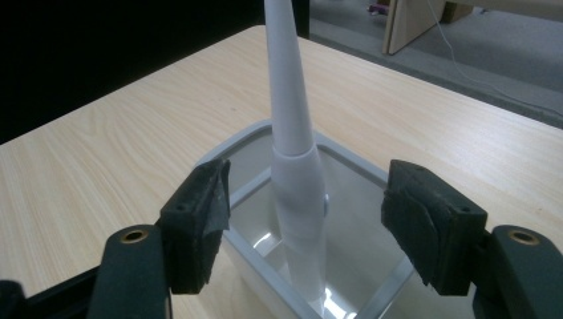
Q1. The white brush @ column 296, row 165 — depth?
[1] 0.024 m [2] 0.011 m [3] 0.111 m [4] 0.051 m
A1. 3

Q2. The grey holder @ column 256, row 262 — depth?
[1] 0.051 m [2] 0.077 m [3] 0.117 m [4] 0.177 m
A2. 3

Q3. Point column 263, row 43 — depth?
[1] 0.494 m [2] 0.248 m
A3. 1

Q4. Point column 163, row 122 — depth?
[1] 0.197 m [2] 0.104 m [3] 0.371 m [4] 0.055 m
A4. 3

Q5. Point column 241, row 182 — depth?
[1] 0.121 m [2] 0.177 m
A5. 2

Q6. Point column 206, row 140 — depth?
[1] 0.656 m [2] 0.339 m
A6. 2

